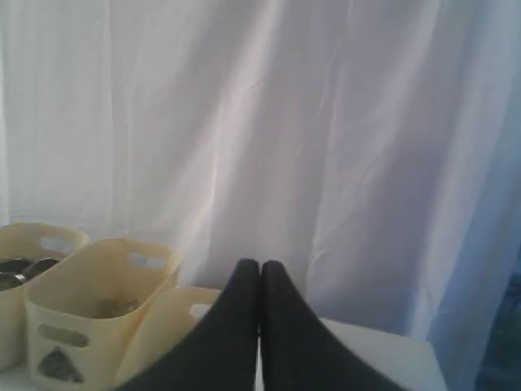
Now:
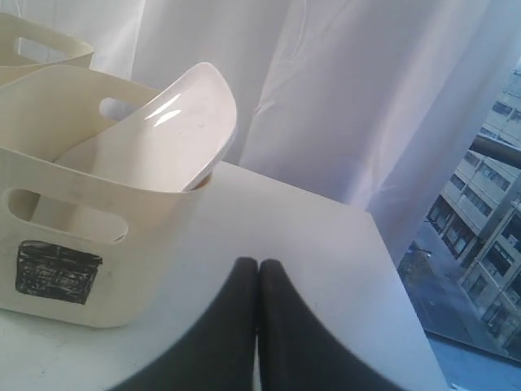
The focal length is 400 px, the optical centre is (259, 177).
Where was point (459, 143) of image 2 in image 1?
[501, 264]
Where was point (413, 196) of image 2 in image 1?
[470, 316]
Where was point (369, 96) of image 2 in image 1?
[406, 235]
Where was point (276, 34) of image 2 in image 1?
[316, 200]
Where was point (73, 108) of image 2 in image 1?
[175, 312]
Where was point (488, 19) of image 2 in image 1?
[495, 162]
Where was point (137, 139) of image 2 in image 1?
hidden
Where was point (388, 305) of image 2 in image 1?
out of view
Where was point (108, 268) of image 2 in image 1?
out of view
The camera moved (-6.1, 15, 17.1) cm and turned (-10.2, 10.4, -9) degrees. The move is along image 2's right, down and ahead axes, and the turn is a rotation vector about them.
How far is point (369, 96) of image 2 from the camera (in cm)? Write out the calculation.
In image 1: (406, 235)
Lens distortion: small
Without the rotation = (406, 235) rotated by (10.2, -10.4, 9) degrees = (322, 178)
Disparity in y = 178 - 96 = 82 px
Pixels from centre = 178 - 177 = 1 px
Depth = (focal length × move down - pixels from centre × move ahead) / disparity = (400 × 15 - 1 × 17.1) / 82 = (6000 - 17.1) / 82 = 5982.9 / 82 = 73.0 cm
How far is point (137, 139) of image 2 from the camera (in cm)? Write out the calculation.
In image 1: hidden, so can't triangulate
Estimated depth ≈ 47.2 cm
